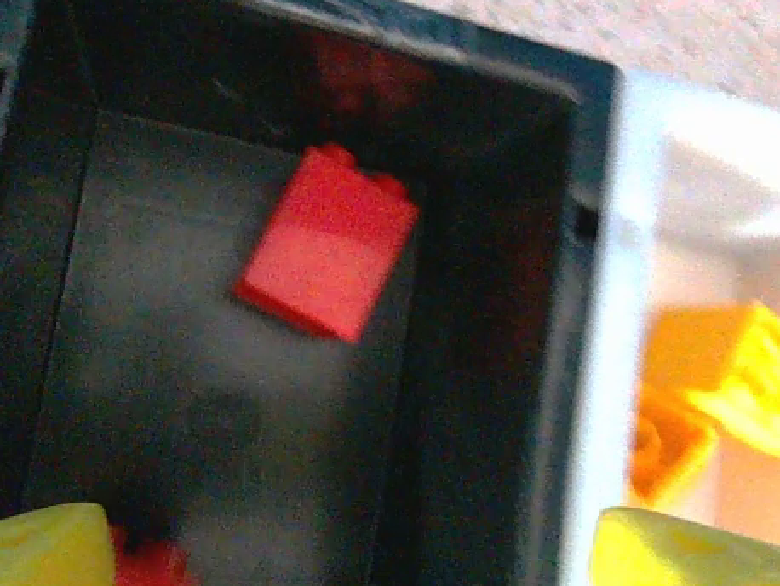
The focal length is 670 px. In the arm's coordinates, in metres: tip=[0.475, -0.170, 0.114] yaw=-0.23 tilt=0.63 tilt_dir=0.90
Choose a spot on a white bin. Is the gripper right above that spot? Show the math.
White bin: at (615, 315)
Where the gripper would land: (250, 448)
Error right in the picture ≈ 0.062 m
Error up in the picture ≈ 0.033 m
Picture right, in the arm's axes = (cos(yaw), sin(yaw)) = (cos(-0.23), sin(-0.23)) = (0.974, -0.228)
Picture up, in the arm's axes = (-sin(yaw), cos(yaw)) = (0.228, 0.974)
Move = error right * picture right + error up * picture up = 0.062 * (0.974, -0.228) + 0.033 * (0.228, 0.974) = (0.068, 0.018) m
Target = tip + move = (0.475, -0.170) + (0.068, 0.018) = (0.543, -0.152) m
Distance to move = sqrt(0.068^2 + 0.018^2) = 0.070 m
Lined up (within 0.02 m)? 0.070 >= 0.02, so no
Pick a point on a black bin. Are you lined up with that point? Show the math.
Black bin: at (0, 230)
Where the gripper would land: (250, 448)
Error right in the picture ≈ -0.053 m
Error up in the picture ≈ 0.047 m
Picture right, in the arm's axes = (cos(yaw), sin(yaw)) = (cos(-0.23), sin(-0.23)) = (0.974, -0.228)
Picture up, in the arm's axes = (-sin(yaw), cos(yaw)) = (0.228, 0.974)
Move = error right * picture right + error up * picture up = -0.053 * (0.974, -0.228) + 0.047 * (0.228, 0.974) = (-0.041, 0.058) m
Target = tip + move = (0.475, -0.170) + (-0.041, 0.058) = (0.434, -0.112) m
Distance to move = sqrt((-0.041)^2 + 0.058^2) = 0.071 m
Lined up (within 0.02 m)? 0.071 >= 0.02, so no
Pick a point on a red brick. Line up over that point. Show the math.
Red brick: at (327, 242)
Where the gripper would land: (250, 448)
Error right in the picture ≈ 0.013 m
Error up in the picture ≈ 0.053 m
Picture right, in the arm's axes = (cos(yaw), sin(yaw)) = (cos(-0.23), sin(-0.23)) = (0.974, -0.228)
Picture up, in the arm's axes = (-sin(yaw), cos(yaw)) = (0.228, 0.974)
Move = error right * picture right + error up * picture up = 0.013 * (0.974, -0.228) + 0.053 * (0.228, 0.974) = (0.025, 0.049) m
Target = tip + move = (0.475, -0.170) + (0.025, 0.049) = (0.500, -0.121) m
Distance to move = sqrt(0.025^2 + 0.049^2) = 0.055 m
Lined up before moving (within 0.02 m)? 0.055 >= 0.02, so no
